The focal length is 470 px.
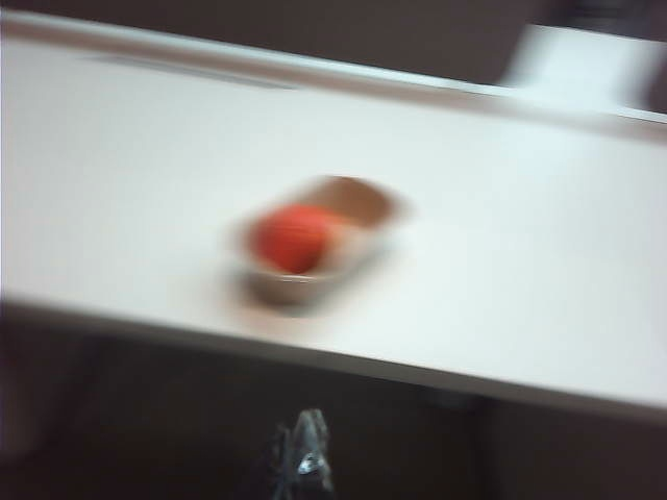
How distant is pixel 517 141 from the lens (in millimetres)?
779

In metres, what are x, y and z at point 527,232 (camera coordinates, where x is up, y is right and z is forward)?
(0.019, 0.227, 0.572)

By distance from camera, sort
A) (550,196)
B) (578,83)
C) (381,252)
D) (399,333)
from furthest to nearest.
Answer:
(578,83), (550,196), (381,252), (399,333)

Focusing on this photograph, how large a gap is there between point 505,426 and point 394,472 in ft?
0.88

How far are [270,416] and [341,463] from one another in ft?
0.66

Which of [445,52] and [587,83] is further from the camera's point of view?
[587,83]

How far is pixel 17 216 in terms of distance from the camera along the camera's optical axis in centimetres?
49.5

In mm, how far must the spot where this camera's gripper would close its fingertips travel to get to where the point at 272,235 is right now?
330

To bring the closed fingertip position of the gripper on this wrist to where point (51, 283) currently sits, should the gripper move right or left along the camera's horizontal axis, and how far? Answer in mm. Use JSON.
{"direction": "left", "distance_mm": 248}

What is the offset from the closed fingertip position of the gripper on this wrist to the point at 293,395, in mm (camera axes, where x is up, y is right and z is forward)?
(-332, -107, 1096)

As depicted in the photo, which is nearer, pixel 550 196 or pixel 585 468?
pixel 550 196

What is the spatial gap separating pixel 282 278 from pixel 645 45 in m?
0.83

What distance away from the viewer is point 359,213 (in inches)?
21.05

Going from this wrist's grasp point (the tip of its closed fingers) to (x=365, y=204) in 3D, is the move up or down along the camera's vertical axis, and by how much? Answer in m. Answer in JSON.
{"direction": "up", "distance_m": 0.086}

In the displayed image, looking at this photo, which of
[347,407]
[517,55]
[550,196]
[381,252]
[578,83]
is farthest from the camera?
[347,407]

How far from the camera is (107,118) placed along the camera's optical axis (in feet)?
2.26

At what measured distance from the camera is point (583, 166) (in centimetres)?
73.0

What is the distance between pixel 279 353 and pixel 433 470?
32.75 inches

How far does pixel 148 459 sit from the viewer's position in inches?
40.21

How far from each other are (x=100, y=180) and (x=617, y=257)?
0.61 metres

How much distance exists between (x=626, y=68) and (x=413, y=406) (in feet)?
2.88

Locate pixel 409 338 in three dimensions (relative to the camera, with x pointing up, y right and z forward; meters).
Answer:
(-0.080, 0.062, 0.421)

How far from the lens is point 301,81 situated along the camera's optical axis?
34.82 inches

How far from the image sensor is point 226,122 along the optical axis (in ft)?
2.37

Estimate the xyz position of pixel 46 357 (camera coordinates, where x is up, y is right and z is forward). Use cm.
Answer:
(-21.9, -58.7, 95.4)

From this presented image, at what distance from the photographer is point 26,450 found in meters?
0.97

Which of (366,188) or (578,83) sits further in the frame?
(578,83)
